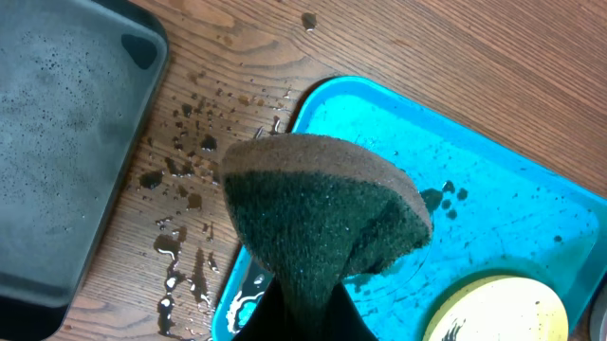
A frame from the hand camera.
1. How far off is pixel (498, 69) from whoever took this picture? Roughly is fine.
31cm
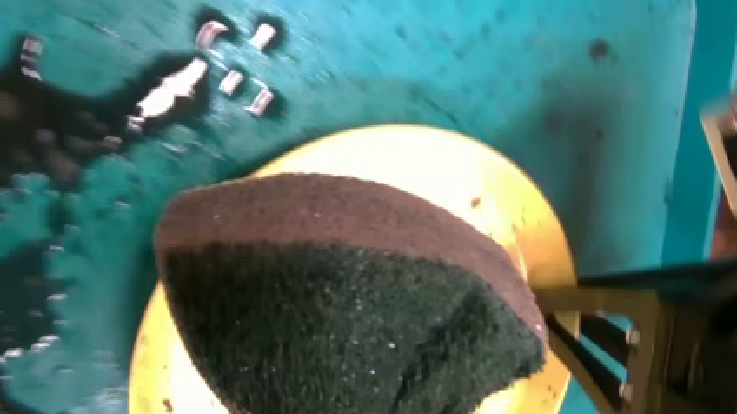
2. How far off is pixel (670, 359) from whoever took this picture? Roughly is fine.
18cm
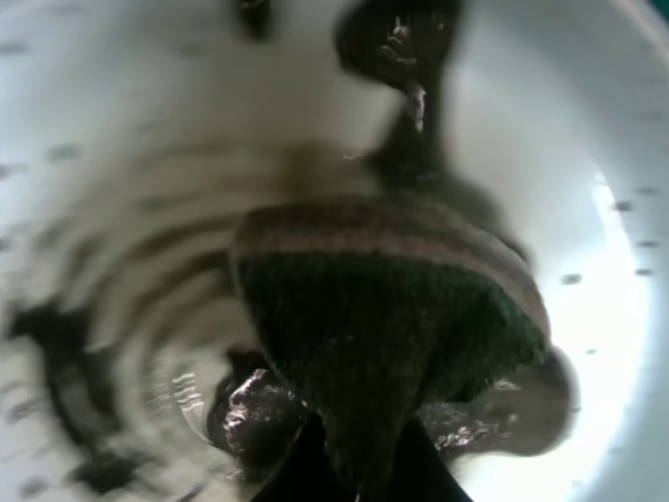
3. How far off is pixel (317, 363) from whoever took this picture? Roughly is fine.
7cm
